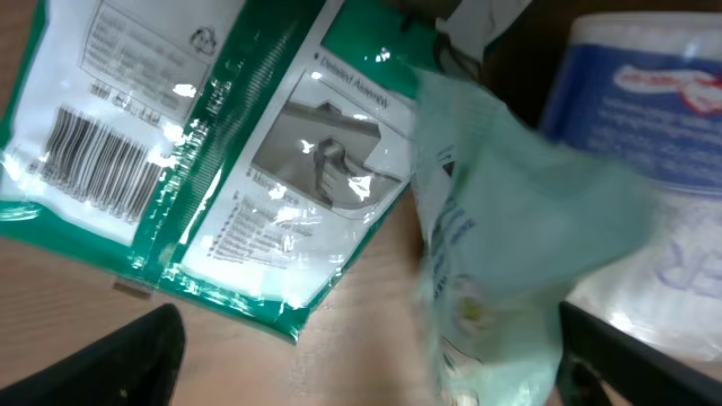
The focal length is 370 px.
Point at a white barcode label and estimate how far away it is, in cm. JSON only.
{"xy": [96, 167], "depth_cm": 12.7}
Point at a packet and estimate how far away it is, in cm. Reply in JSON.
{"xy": [204, 144], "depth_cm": 12.5}
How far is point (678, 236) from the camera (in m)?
0.10
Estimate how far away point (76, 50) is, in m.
0.11
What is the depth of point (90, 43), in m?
0.11
